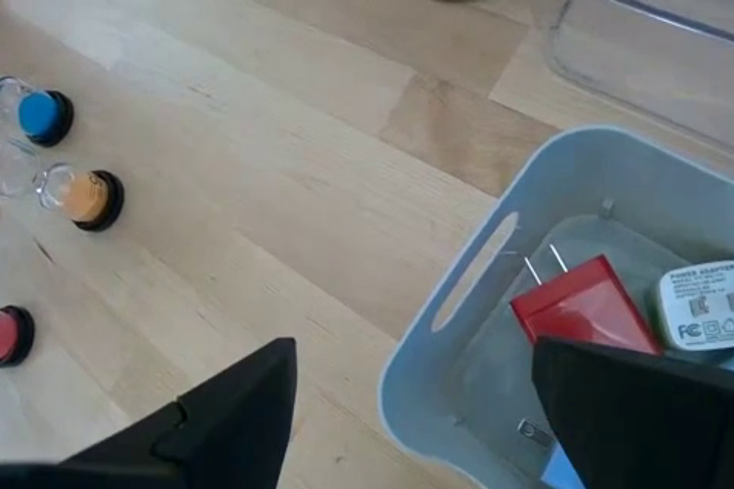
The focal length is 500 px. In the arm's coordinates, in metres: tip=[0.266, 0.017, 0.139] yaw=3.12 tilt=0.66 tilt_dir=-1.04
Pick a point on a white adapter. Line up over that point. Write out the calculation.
White adapter: pixel (710, 302)
Going straight down, the gripper lands at: (511, 366)
Error right in the picture ~ 0.080 m
Error up in the picture ~ 0.023 m
Picture right, in the arm's axes = (cos(yaw), sin(yaw)) = (cos(3.12), sin(3.12)) = (-1.000, 0.022)
Picture up, in the arm's axes = (-sin(yaw), cos(yaw)) = (-0.022, -1.000)
Move = error right * picture right + error up * picture up = 0.080 * (-1.000, 0.022) + 0.023 * (-0.022, -1.000) = (-0.081, -0.021) m
New position = tip + move = (0.266, 0.017) + (-0.081, -0.021) = (0.185, -0.004) m
Distance to move = sqrt((-0.081)**2 + (-0.021)**2) = 0.084 m
Lined up already (within 0.02 m)? 0.084 >= 0.02, so no
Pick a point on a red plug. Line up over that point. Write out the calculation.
Red plug: pixel (585, 308)
Going straight down, the gripper lands at: (511, 366)
Error right in the picture ~ 0.035 m
Error up in the picture ~ 0.024 m
Picture right, in the arm's axes = (cos(yaw), sin(yaw)) = (cos(3.12), sin(3.12)) = (-1.000, 0.022)
Picture up, in the arm's axes = (-sin(yaw), cos(yaw)) = (-0.022, -1.000)
Move = error right * picture right + error up * picture up = 0.035 * (-1.000, 0.022) + 0.024 * (-0.022, -1.000) = (-0.036, -0.023) m
New position = tip + move = (0.266, 0.017) + (-0.036, -0.023) = (0.230, -0.006) m
Distance to move = sqrt((-0.036)**2 + (-0.023)**2) = 0.043 m
Lined up already (within 0.02 m)? 0.043 >= 0.02, so no
